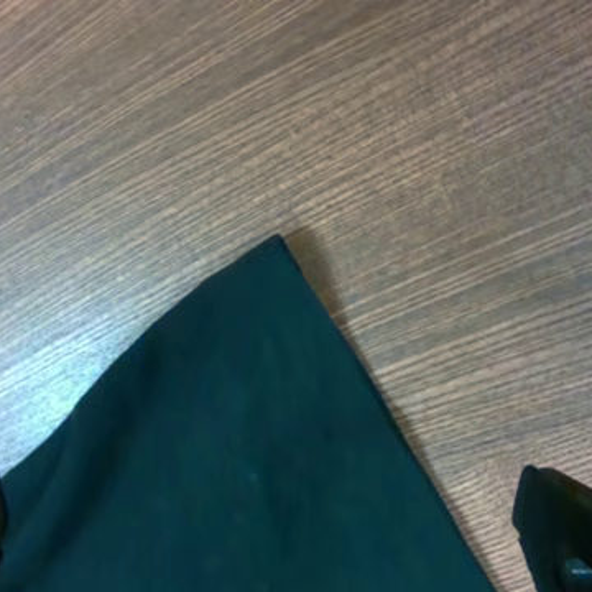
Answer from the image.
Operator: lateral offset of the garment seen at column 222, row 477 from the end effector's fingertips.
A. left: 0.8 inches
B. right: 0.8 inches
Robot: A
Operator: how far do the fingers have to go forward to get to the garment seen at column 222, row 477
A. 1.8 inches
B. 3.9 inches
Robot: B
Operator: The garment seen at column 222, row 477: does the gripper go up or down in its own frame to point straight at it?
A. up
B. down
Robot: B
